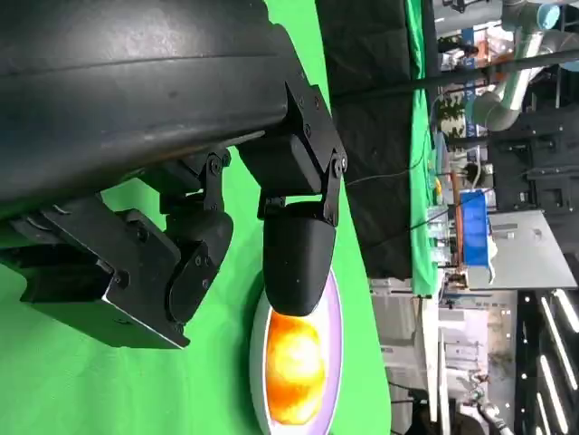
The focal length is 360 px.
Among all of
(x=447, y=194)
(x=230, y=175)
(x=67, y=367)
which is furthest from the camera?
(x=447, y=194)

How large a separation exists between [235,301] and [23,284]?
15.6cm

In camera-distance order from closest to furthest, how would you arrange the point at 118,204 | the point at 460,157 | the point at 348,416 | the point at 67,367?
the point at 67,367, the point at 118,204, the point at 348,416, the point at 460,157

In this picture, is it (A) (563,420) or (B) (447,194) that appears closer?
(B) (447,194)

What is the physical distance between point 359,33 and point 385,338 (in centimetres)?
112.1

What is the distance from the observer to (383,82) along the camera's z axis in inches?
34.84

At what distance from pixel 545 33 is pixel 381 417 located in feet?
4.988

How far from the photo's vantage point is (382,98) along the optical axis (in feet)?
2.967

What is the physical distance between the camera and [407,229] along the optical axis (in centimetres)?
105.8

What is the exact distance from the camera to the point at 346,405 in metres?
0.513

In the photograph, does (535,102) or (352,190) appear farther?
(535,102)

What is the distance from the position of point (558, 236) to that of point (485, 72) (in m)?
1.748

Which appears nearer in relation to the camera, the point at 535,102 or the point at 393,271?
the point at 393,271

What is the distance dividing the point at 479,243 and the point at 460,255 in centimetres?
7.3

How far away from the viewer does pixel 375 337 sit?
2.335ft

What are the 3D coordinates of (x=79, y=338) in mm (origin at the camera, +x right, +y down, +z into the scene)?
(-101, 56, 165)

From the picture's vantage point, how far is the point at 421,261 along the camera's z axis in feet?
3.568

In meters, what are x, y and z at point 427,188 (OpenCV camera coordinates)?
(0.402, -0.093, 1.076)

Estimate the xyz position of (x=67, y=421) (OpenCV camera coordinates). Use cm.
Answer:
(-10.2, 9.1, 15.8)

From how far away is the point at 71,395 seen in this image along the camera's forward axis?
0.160 m

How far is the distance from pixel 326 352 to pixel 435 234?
784mm

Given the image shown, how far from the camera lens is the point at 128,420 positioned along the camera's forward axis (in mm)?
187

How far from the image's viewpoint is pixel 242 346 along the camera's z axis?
286mm
